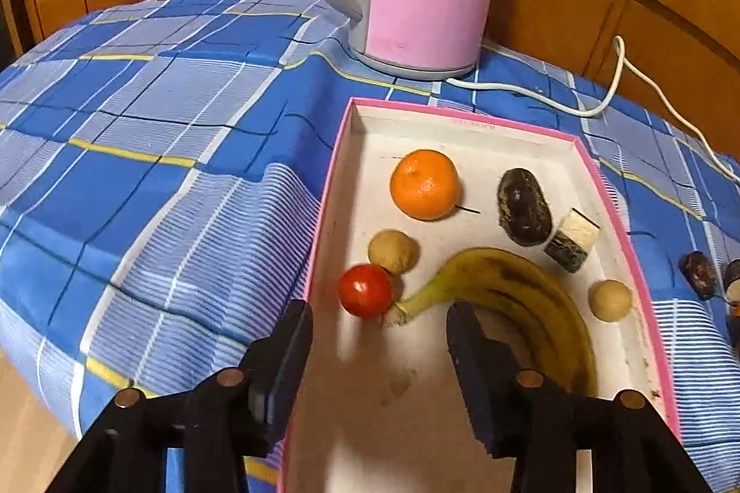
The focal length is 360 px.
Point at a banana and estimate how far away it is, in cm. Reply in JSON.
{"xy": [496, 280], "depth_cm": 17.0}
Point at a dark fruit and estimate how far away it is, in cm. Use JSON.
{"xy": [525, 216], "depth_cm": 19.4}
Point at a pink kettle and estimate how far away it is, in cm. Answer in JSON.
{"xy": [417, 0], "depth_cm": 27.7}
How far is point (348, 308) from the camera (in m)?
0.161
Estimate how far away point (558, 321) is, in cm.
15.3
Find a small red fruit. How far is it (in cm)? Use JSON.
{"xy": [366, 290], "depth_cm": 15.9}
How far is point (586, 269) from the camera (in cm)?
20.7
